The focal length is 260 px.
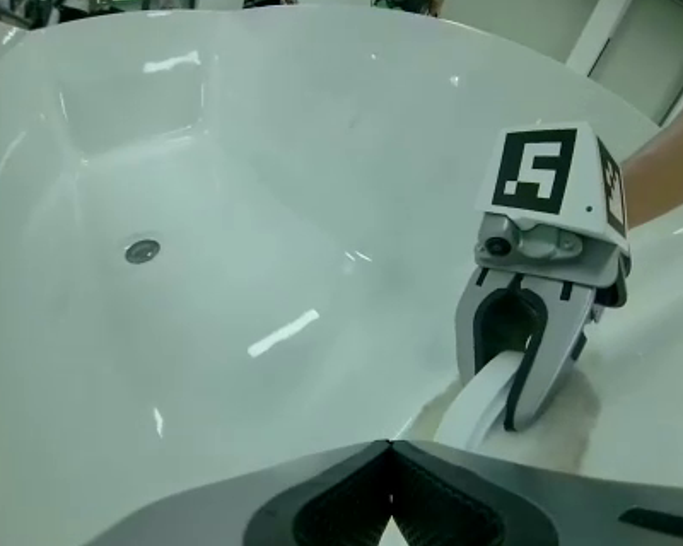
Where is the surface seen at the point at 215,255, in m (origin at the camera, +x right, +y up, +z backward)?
(-0.234, 0.037, -0.477)

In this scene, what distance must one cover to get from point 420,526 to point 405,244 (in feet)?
1.382

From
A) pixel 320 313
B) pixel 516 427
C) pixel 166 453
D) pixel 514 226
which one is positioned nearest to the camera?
pixel 516 427

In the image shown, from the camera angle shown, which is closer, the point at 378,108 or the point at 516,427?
the point at 516,427

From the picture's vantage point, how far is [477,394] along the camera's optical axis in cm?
13.0

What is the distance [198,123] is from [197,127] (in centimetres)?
1.3

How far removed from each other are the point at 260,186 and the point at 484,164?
0.525m

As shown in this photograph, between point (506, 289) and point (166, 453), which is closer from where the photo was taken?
point (506, 289)

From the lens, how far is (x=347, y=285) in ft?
1.532

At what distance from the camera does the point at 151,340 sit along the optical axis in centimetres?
33.3

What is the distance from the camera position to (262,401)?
1.016 feet

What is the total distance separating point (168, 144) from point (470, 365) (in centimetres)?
105.2

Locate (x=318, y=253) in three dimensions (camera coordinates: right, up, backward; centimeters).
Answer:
(-4.6, 3.9, -51.8)

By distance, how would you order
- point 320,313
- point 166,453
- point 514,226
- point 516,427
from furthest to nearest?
point 320,313, point 166,453, point 514,226, point 516,427

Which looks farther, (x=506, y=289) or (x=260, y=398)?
(x=260, y=398)

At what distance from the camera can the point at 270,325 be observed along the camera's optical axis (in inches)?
15.64

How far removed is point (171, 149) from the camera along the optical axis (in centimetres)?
76.5

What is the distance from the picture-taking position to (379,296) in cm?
44.7

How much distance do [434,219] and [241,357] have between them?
14.47 inches

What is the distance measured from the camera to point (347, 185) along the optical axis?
1.681 feet

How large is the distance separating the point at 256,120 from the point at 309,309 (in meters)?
0.560

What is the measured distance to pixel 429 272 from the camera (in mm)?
426

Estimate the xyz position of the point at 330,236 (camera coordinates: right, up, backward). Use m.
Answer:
(-0.023, 0.076, -0.543)
